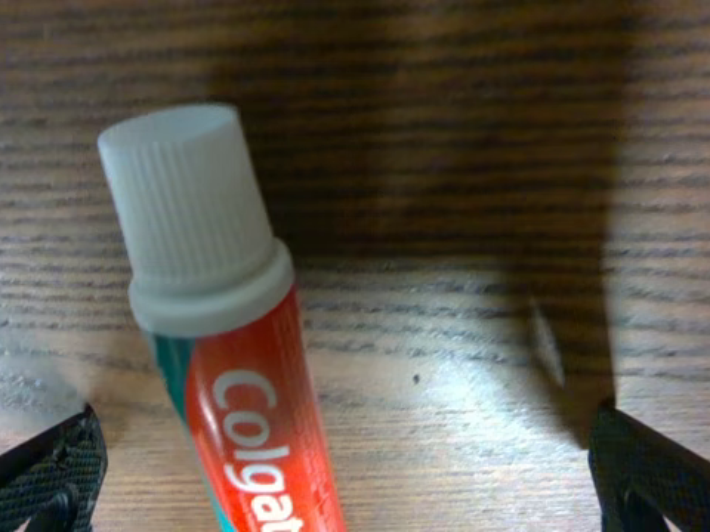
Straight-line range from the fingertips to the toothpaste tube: 5 centimetres.
